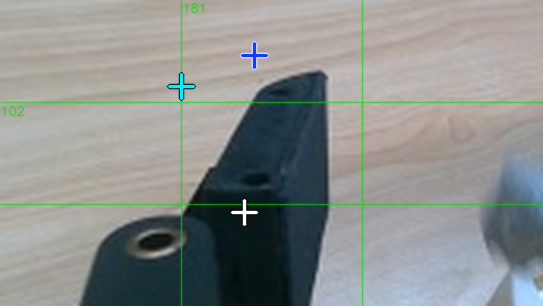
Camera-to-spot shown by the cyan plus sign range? 271mm
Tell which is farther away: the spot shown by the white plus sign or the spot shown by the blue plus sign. The spot shown by the blue plus sign
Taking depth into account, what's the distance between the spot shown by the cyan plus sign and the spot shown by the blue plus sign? 35mm
